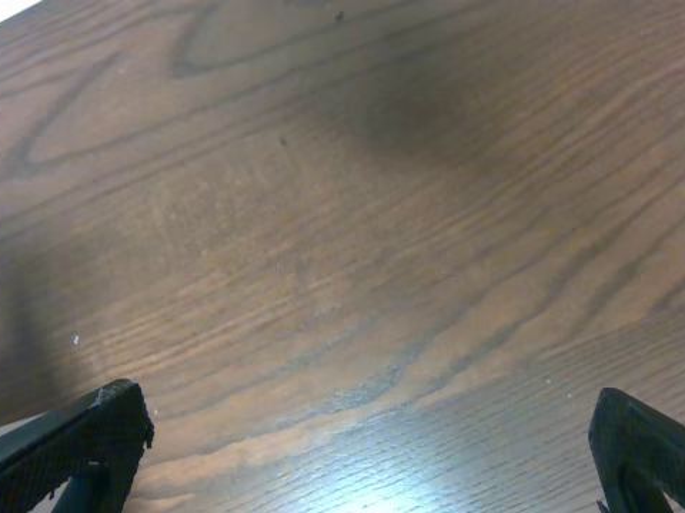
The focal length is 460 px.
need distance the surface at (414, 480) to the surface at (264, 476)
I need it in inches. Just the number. 3.5
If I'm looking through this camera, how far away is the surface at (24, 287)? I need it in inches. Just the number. 12.4
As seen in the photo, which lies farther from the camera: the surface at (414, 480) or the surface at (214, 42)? surface at (214, 42)
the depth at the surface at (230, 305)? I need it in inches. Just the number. 11.3
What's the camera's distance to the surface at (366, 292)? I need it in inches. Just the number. 10.7
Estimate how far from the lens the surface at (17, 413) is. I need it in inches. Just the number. 12.1
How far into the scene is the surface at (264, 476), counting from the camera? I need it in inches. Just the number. 10.8
